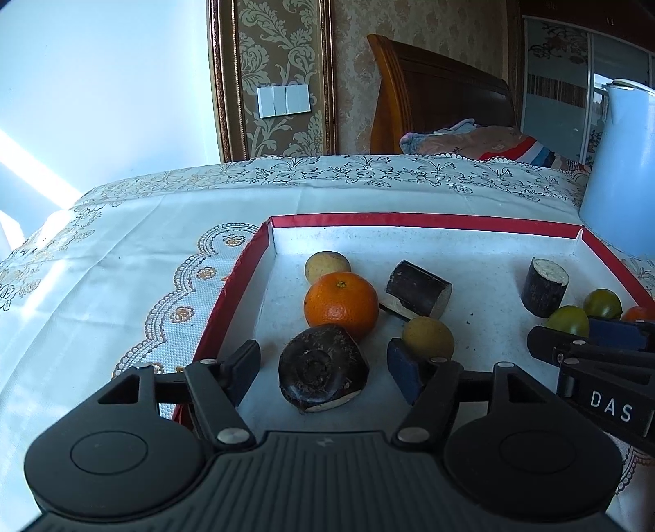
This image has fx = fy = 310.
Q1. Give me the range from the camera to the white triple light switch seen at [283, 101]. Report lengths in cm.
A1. Estimated at 76.4 cm.

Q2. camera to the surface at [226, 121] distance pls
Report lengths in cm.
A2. Approximately 68.0 cm.

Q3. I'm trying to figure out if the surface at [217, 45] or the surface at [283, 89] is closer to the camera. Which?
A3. The surface at [217, 45] is closer to the camera.

